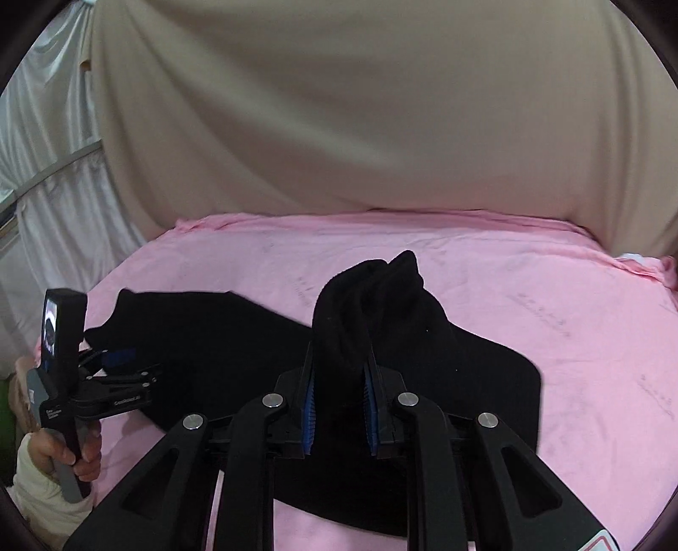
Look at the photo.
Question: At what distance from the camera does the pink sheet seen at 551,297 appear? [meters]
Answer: I'd say 0.283 m.

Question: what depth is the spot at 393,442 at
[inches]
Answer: 2.6 in from the camera.

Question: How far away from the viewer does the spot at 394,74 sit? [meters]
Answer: Approximately 0.264 m.

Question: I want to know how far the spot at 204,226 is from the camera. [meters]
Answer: That's 0.706 m.

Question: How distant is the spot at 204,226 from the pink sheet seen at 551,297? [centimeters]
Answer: About 85.1 cm, straight-line.

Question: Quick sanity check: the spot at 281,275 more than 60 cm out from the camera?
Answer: No.

